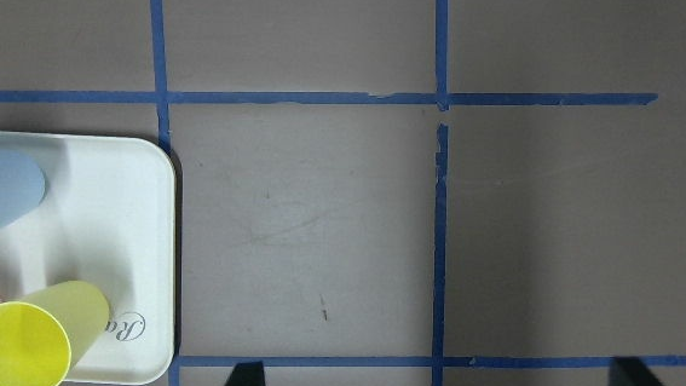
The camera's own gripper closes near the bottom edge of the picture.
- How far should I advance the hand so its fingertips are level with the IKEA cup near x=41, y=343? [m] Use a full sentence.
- Depth-wise, along the approach, the IKEA cup near x=41, y=343 lies in front of the fingers by 0.300 m.
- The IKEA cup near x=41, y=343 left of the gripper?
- yes
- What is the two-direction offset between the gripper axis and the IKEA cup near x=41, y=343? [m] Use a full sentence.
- To line the gripper up with the IKEA cup near x=41, y=343 in its own frame, it should move 0.307 m left and 0.121 m down.
